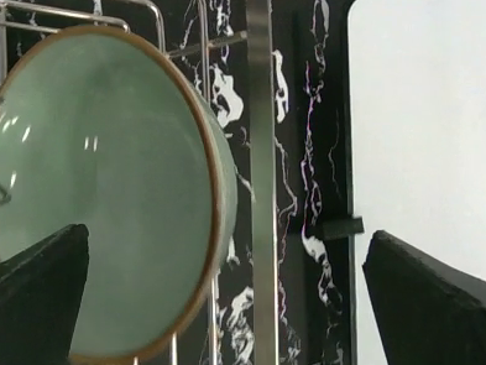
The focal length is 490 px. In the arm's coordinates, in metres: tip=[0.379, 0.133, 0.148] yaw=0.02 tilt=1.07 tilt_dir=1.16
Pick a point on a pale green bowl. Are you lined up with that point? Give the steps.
Pale green bowl: at (100, 193)
Going straight down, the gripper lands at: (207, 241)
Offset right in the picture ≈ -0.014 m
Offset up in the picture ≈ 0.016 m
Picture right, in the arm's axes = (cos(yaw), sin(yaw)) = (cos(0.02), sin(0.02)) = (1.000, 0.020)
Picture up, in the arm's axes = (-sin(yaw), cos(yaw)) = (-0.020, 1.000)
Move = offset right · picture right + offset up · picture up = -0.014 · (1.000, 0.020) + 0.016 · (-0.020, 1.000) = (-0.014, 0.016) m
New position = tip + move = (0.379, 0.133) + (-0.014, 0.016) = (0.365, 0.149) m
Length of the move = √((-0.014)² + 0.016²) = 0.021 m
Lined up (within 0.02 m)? 0.021 ≥ 0.02, so no
